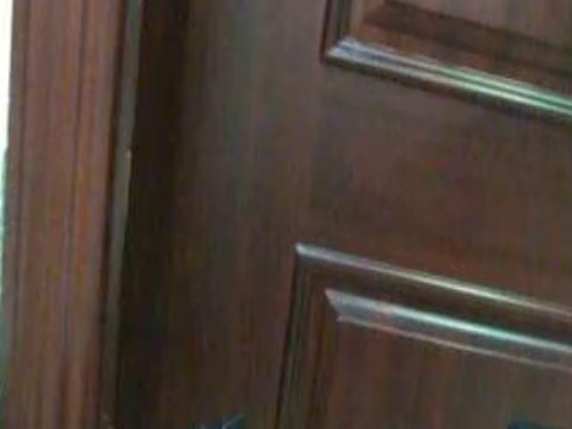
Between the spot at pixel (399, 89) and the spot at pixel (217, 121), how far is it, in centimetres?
15.5 cm
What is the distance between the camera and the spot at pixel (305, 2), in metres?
0.463 m
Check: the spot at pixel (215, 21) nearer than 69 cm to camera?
Yes
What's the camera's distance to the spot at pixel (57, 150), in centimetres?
37.8 cm
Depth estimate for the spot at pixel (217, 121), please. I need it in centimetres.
48.1 cm
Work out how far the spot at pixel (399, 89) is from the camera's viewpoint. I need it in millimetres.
465 mm
